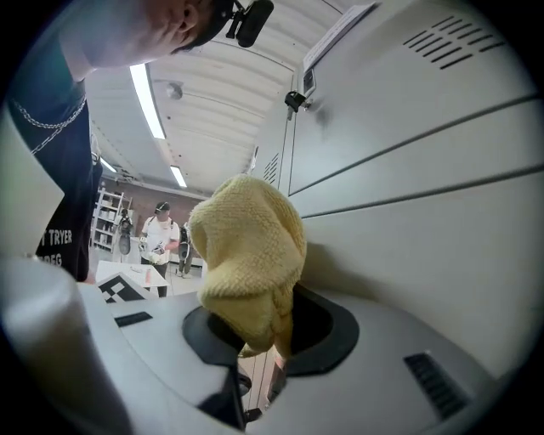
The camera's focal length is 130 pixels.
In the actual world, the spot at (354, 290) is how far from the cloth at (247, 256)? If something is missing from the image, reply skip.
Answer:
65 mm
How far back from the lens is the spot at (163, 142)?
Answer:
1859 mm
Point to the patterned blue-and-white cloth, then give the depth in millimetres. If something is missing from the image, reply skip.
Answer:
skip
Out of the spot at (249, 150) and the spot at (284, 111), which one is the farther away?
Answer:
The spot at (249, 150)
